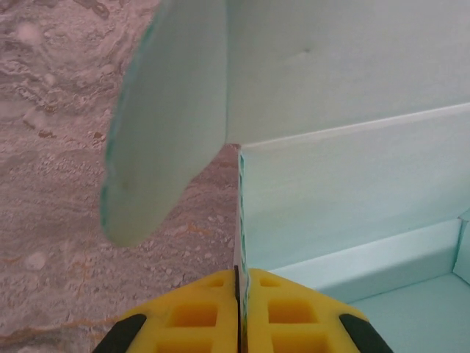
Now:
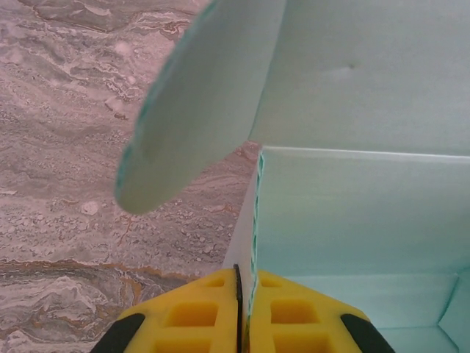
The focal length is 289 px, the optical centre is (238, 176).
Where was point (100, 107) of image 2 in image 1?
[19, 126]
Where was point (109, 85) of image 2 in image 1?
[23, 93]
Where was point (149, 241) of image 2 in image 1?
[110, 286]
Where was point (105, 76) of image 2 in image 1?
[15, 80]
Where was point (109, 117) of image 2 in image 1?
[32, 138]
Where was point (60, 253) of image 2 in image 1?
[14, 322]
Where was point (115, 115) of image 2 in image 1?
[40, 133]
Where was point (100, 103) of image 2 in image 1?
[17, 121]
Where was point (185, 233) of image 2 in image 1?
[149, 268]
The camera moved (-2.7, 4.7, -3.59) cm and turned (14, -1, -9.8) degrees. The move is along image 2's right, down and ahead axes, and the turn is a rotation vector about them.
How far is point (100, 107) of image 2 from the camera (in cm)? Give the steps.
Match in image 1: (19, 126)
Lens distortion: small
With the camera's turn undone = (19, 126) rotated by (-14, 1, 9.8) degrees = (38, 162)
Parallax in x = 38 − 100 = -62 px
Pixels from centre = 38 − 238 = -200 px
Depth = (focal length × move right − pixels from centre × move ahead) ÷ parallax = (289 × (-2.7) − (-200) × (-3.59)) ÷ (-62) = (-780.3 − 718) ÷ (-62) = -1498.3 ÷ (-62) = 24.2 cm
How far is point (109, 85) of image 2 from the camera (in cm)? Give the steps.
Match in image 1: (23, 93)
Lens distortion: small
With the camera's turn undone = (23, 93) rotated by (-14, 1, 9.8) degrees = (52, 134)
Parallax in x = 52 − 109 = -57 px
Pixels from centre = 52 − 238 = -186 px
Depth = (focal length × move right − pixels from centre × move ahead) ÷ parallax = (289 × (-2.7) − (-186) × (-3.59)) ÷ (-57) = (-780.3 − 667.74) ÷ (-57) = -1448.04 ÷ (-57) = 25.4 cm
